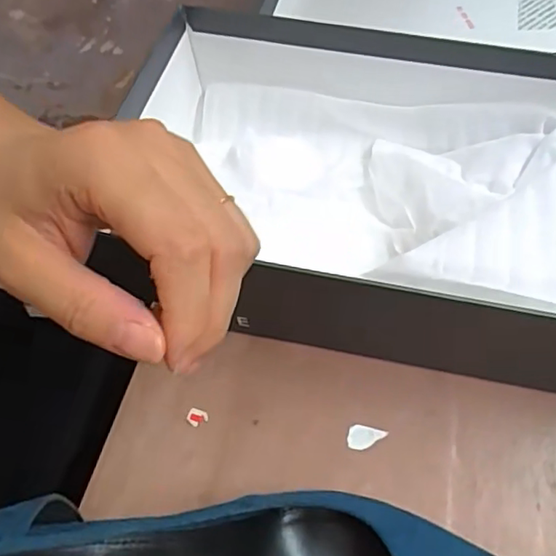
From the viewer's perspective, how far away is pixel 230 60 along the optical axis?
38.8 cm

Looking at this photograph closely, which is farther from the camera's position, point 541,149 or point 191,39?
point 191,39

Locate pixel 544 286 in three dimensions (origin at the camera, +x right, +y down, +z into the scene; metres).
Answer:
(0.119, 0.004, 0.242)

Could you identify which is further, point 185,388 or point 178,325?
point 185,388

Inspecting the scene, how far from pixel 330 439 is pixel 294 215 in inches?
5.44

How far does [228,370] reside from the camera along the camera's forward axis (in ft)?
1.104

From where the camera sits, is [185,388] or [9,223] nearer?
[9,223]

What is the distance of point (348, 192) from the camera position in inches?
14.49

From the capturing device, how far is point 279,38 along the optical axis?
35.9 centimetres

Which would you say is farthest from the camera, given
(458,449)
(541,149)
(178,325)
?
(541,149)

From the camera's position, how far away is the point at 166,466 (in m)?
0.319

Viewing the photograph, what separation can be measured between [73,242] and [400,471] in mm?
208

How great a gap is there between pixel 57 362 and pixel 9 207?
0.959 ft

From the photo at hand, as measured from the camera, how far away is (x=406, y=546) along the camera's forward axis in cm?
25.3

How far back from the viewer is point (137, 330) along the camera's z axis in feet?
0.561

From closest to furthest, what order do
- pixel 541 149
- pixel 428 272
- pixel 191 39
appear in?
1. pixel 428 272
2. pixel 541 149
3. pixel 191 39

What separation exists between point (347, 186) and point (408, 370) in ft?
0.408

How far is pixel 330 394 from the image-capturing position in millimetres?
324

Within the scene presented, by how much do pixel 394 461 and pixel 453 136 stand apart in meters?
0.214

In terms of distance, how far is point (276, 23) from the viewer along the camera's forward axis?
1.140 ft

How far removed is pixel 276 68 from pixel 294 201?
98mm

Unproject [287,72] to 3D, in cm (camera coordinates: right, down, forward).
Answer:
(0.6, -14.3, 38.0)

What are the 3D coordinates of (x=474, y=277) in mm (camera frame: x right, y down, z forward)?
(88, 0, 246)
